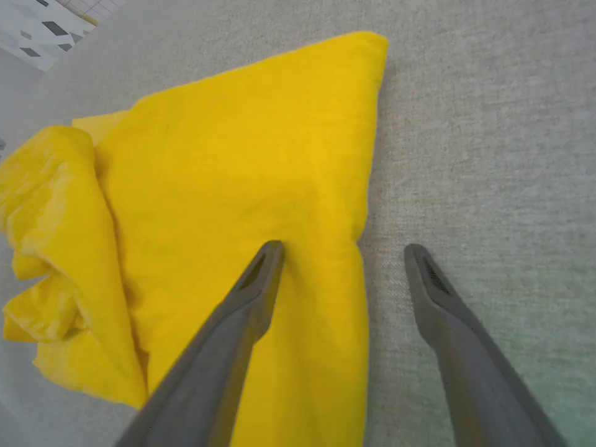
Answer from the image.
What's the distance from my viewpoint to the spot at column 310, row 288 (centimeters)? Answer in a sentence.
In this image, the depth of the spot at column 310, row 288 is roughly 10.7 cm.
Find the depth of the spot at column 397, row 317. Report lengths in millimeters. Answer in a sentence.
The camera is separated from the spot at column 397, row 317 by 95 mm.
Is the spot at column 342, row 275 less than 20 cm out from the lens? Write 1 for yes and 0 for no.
1
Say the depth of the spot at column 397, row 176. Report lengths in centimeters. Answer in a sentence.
Looking through the camera, the spot at column 397, row 176 is about 10.3 cm away.
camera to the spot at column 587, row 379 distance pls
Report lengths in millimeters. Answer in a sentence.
In camera coordinates, the spot at column 587, row 379 has a depth of 66 mm.
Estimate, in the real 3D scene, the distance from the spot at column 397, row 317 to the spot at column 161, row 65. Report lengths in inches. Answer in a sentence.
The spot at column 397, row 317 and the spot at column 161, row 65 sit about 8.8 in from each other.
